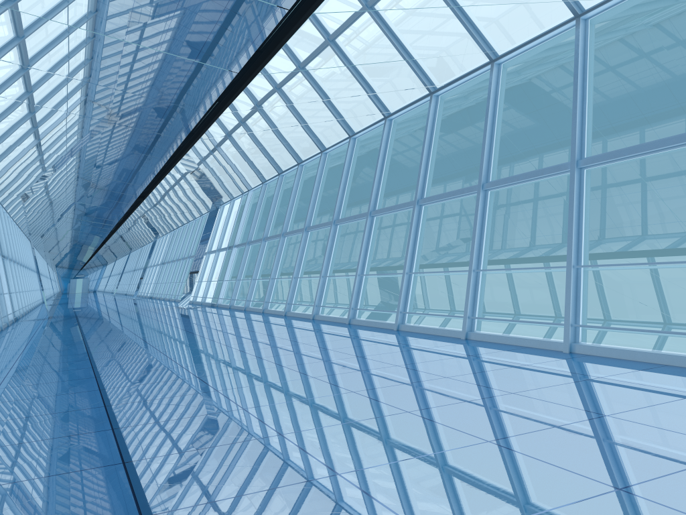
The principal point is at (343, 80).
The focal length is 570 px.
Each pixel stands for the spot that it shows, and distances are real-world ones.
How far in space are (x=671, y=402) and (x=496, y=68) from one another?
6.59 m

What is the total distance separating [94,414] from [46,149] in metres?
9.59

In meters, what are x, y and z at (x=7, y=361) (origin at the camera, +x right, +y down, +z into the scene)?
(-5.19, 4.34, 8.78)

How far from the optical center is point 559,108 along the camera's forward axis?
5269 cm

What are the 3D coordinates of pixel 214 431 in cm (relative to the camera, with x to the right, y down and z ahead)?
(-92, 251, 406)

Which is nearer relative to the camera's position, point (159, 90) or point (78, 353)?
point (159, 90)

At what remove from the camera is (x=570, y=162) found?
7.60 meters

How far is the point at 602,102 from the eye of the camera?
54212mm

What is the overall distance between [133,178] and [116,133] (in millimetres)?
4322

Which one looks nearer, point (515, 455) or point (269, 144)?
point (515, 455)

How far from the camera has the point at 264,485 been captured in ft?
9.69

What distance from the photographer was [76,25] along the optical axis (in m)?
6.69

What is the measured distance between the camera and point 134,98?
351 inches

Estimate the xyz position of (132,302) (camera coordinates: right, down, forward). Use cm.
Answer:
(-1185, 1248, 3190)

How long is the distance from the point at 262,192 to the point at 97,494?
761 inches

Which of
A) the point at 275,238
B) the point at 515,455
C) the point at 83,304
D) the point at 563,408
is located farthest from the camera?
the point at 83,304

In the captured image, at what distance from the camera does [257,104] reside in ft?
30.0

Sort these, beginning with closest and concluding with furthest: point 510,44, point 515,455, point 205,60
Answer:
point 515,455 → point 205,60 → point 510,44

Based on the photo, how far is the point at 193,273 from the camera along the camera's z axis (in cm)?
2331

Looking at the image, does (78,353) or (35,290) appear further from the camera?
(35,290)

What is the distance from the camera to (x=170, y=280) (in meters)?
34.4

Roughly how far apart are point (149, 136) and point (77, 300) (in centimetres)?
4222

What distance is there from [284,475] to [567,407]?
2.26m
